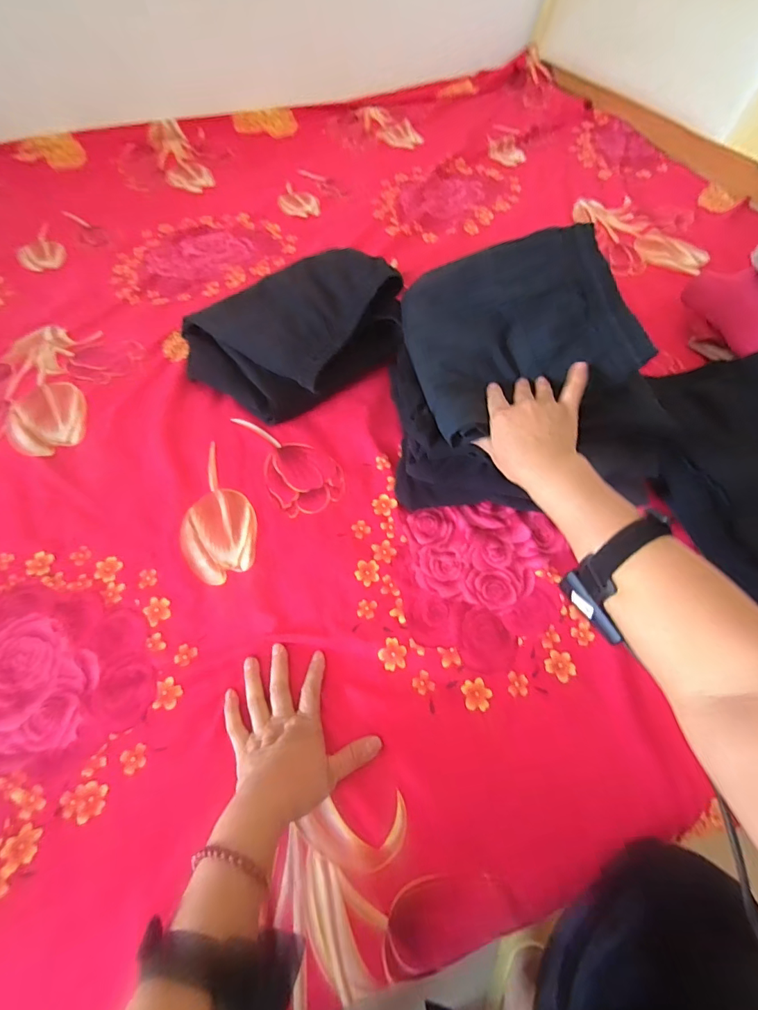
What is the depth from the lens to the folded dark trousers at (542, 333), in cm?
52.7
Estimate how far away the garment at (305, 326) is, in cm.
68.2
